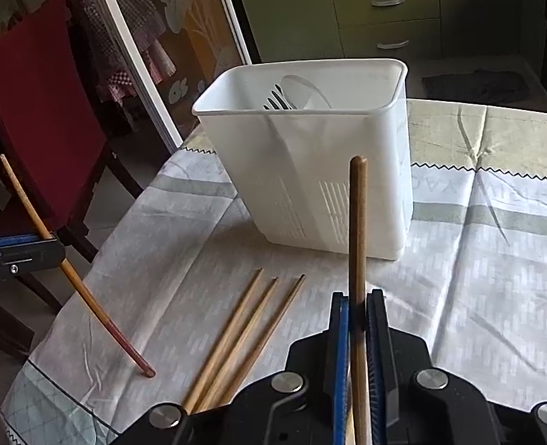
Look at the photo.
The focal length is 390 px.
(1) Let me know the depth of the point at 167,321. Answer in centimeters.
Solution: Roughly 35.5 centimeters.
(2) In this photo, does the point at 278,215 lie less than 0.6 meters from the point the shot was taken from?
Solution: yes
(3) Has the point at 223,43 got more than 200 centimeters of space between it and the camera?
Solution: no
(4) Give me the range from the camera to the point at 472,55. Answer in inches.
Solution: Close to 61.5 inches.
